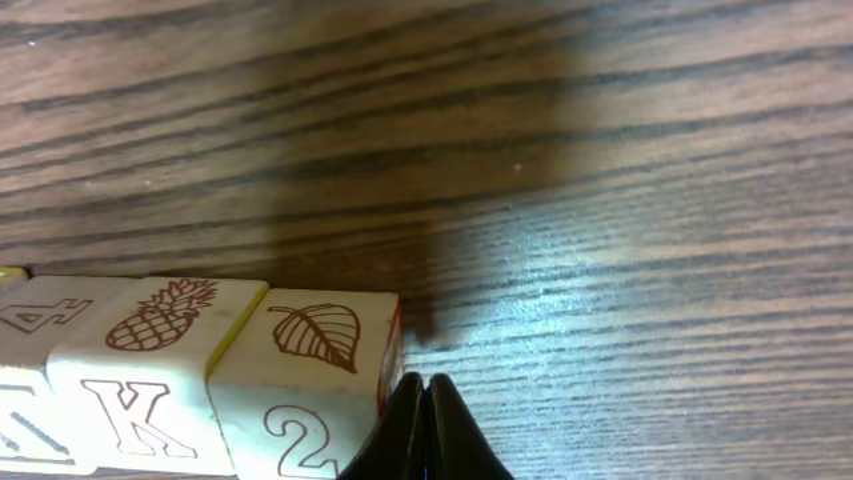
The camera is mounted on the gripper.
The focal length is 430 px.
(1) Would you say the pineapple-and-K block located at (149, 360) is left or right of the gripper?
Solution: left
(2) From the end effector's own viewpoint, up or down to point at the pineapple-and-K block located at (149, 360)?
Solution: up
